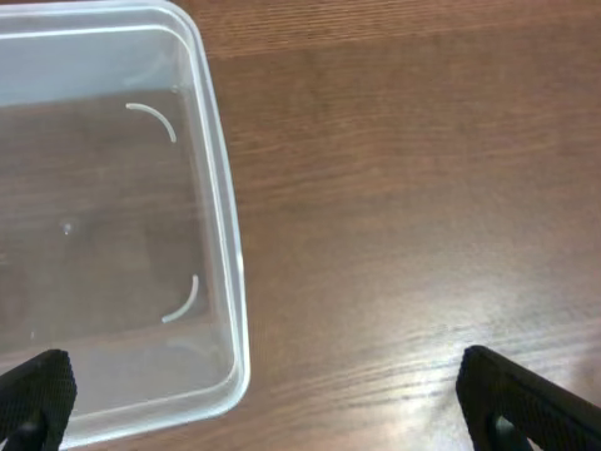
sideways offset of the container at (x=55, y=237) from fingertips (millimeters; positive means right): -139
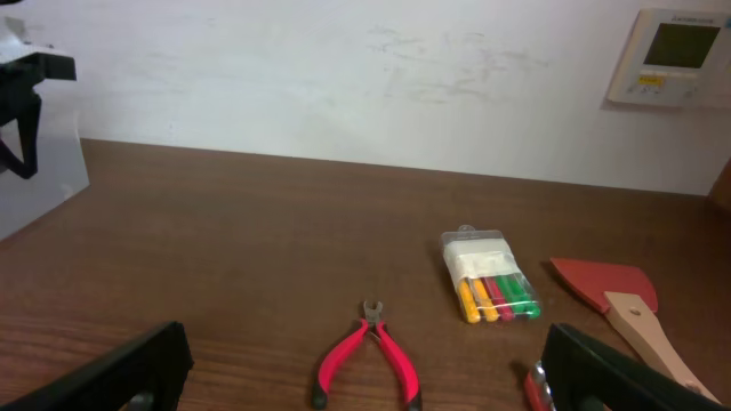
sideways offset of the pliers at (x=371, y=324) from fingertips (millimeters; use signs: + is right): 7
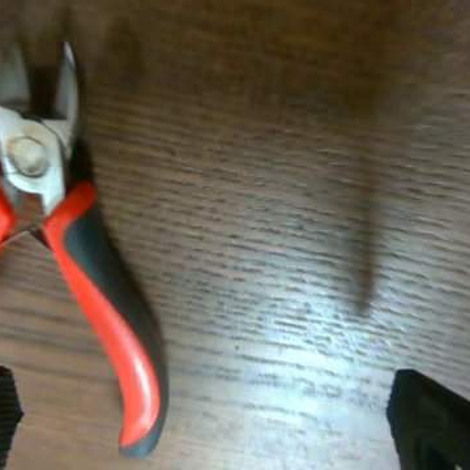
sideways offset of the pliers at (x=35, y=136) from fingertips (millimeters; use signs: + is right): -31
